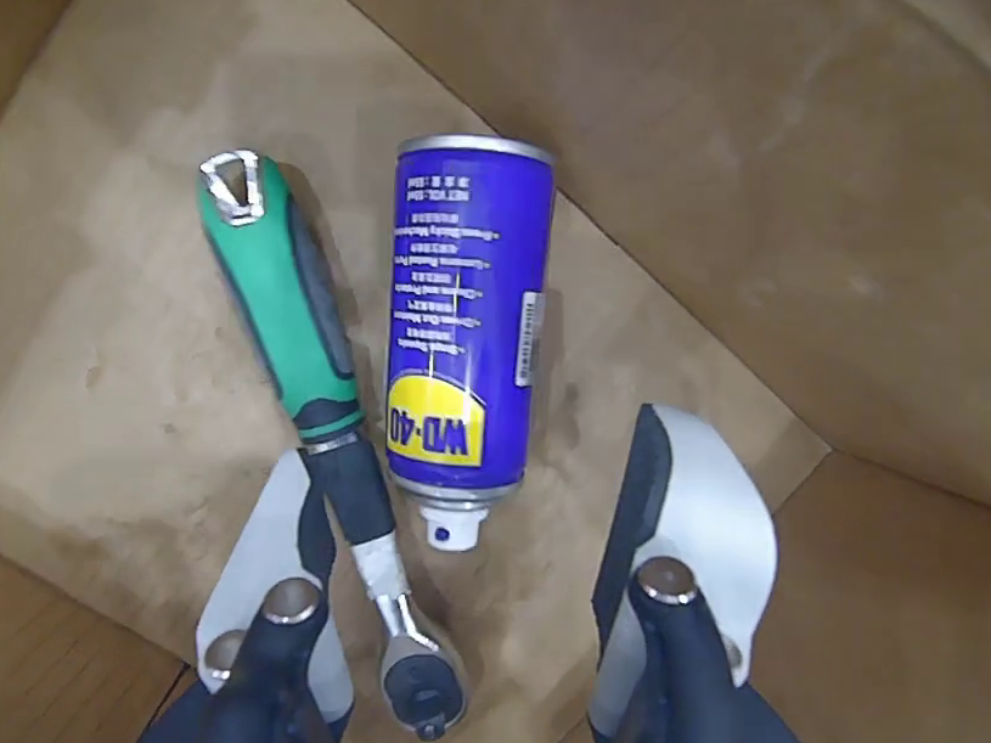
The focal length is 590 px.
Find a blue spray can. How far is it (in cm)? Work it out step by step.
Location: (461, 317)
Edges: (453, 552), (478, 136)
Size in pixels = √((478 - 453)² + (552 - 136)²) = 417 px
Physical size ≈ 11.3 cm
Depth = focal length · physical size / size in pixels = 590 · 11.3 / 417 = 16.0 cm
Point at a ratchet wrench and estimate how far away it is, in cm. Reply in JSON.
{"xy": [281, 293], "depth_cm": 16.6}
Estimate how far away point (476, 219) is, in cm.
14.5
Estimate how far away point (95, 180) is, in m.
0.176
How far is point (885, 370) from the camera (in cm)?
13.2
